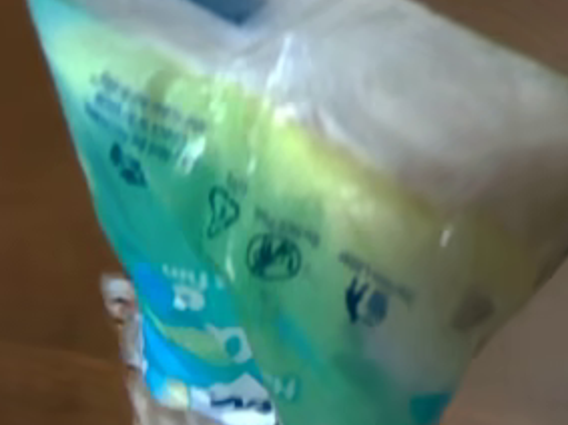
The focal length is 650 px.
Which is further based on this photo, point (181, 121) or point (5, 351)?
point (5, 351)

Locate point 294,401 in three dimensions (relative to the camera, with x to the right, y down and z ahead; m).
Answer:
(0.001, 0.021, 0.073)

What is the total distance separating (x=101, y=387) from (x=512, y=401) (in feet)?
1.107

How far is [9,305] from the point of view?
63.0 centimetres

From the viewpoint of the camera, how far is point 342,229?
0.219 ft

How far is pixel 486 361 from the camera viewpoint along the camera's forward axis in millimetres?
397

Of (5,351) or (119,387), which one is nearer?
(119,387)

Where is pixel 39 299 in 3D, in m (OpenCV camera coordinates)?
(-0.214, 0.077, 0.611)

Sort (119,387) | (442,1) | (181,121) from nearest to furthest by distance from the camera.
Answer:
(181,121) → (442,1) → (119,387)

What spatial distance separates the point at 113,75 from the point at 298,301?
0.035 m

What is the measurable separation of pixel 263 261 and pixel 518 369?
35.7 centimetres

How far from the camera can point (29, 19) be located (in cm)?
67.0

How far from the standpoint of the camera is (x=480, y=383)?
39.7 centimetres

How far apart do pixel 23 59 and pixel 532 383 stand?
0.554 meters

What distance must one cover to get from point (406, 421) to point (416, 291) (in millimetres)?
15

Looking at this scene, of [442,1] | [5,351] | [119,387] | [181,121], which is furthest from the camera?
[5,351]

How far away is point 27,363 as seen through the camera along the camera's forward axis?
1.994 ft

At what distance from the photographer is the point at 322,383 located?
0.071m

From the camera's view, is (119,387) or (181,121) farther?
(119,387)

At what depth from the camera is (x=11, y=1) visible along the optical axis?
68.8 centimetres

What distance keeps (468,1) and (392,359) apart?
0.413 m

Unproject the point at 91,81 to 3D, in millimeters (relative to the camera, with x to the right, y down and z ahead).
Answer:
(-23, -16, 82)

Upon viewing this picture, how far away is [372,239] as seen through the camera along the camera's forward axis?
6.6 centimetres
